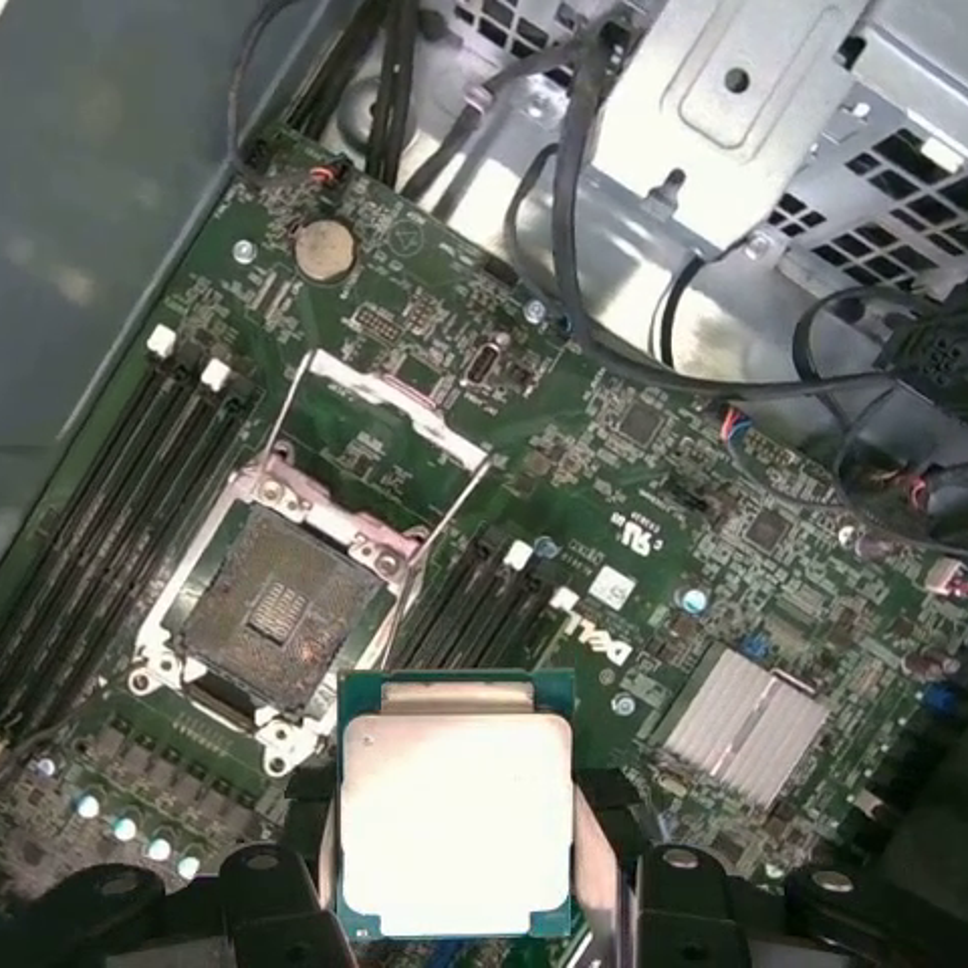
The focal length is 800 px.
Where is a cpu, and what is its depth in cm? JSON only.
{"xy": [454, 817], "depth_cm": 14.4}
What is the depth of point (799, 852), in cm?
28.8
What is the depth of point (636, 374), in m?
0.268
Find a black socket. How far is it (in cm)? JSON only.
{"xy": [273, 597], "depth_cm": 27.9}
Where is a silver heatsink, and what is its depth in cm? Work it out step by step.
Position in the image: (743, 724)
Edge pixels: (684, 693), (799, 760)
Span in the image = √((799 - 684)² + (760 - 693)²) = 133 px
Actual span ≈ 4.7 cm
Depth = focal length × actual span / span in the image = 800 × 4.7 / 133 = 28.3 cm
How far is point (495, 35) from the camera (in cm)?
27.1
